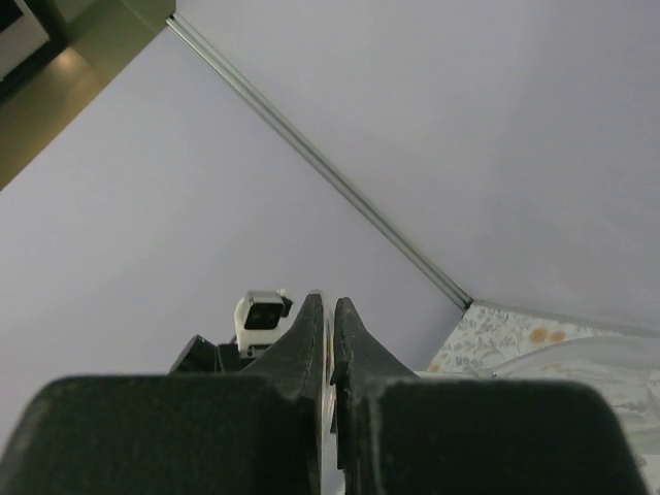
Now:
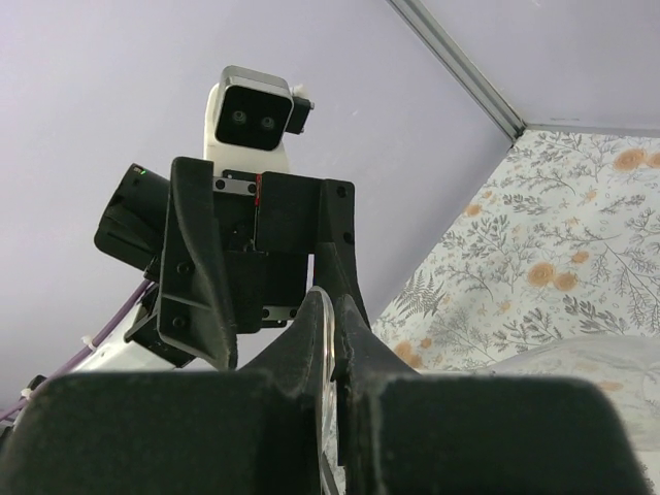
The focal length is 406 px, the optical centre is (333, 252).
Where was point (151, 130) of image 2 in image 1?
[182, 301]
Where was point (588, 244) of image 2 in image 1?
hidden
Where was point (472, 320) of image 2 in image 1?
hidden
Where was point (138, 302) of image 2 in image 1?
hidden
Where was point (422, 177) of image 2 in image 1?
[392, 340]
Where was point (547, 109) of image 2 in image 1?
[483, 292]
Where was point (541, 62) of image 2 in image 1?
[471, 263]
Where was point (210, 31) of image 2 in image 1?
[236, 233]
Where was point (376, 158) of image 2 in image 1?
hidden
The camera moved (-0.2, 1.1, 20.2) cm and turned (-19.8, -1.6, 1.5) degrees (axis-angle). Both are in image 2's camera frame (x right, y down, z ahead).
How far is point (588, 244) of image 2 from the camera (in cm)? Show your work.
In image 1: hidden, so can't triangulate
Depth by eye ≈ 54.3 cm
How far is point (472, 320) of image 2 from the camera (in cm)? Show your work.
In image 1: hidden, so can't triangulate
Depth by eye ≈ 62.7 cm
